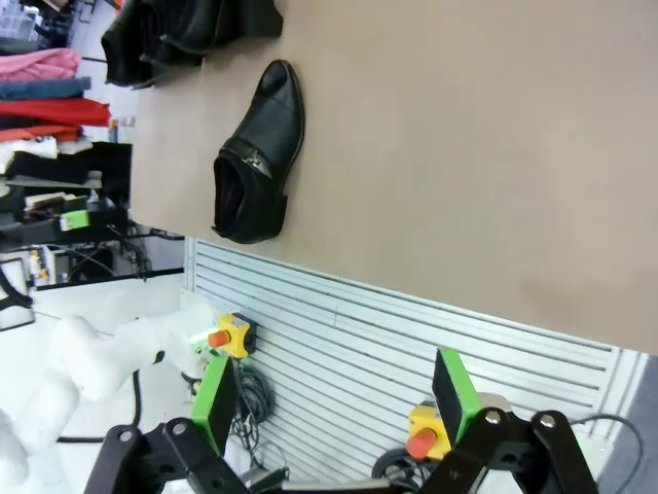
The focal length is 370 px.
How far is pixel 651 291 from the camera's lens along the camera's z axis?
0.271 m

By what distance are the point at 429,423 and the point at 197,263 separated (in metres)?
0.706

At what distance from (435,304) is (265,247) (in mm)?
282

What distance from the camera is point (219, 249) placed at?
2.919 feet

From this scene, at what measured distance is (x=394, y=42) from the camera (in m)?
0.414

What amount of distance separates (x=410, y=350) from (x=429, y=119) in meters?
0.373

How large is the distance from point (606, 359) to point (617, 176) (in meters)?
0.274

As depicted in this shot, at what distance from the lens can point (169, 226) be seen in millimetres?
774

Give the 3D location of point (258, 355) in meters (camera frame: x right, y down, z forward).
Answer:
(-0.164, 0.235, 0.839)

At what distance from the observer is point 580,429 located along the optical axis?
0.422 meters

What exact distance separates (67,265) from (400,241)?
325.3cm

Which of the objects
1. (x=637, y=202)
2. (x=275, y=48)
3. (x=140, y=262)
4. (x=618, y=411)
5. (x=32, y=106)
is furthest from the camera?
(x=140, y=262)

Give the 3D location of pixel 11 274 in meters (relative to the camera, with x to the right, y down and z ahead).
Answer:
(-0.858, 0.053, 0.746)

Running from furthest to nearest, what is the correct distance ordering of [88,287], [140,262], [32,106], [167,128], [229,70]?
[140,262], [32,106], [88,287], [167,128], [229,70]

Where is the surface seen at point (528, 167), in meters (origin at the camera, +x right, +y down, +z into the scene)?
(0.207, -0.091, 0.342)

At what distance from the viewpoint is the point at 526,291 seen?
14.04 inches

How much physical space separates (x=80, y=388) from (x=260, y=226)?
55.0 cm

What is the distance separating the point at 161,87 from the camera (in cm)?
76.1

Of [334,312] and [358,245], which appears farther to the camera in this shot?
[334,312]

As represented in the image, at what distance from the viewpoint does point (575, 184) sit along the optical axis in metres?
0.313

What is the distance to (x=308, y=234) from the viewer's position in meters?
0.529

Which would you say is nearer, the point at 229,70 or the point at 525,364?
the point at 525,364

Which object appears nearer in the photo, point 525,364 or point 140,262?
point 525,364
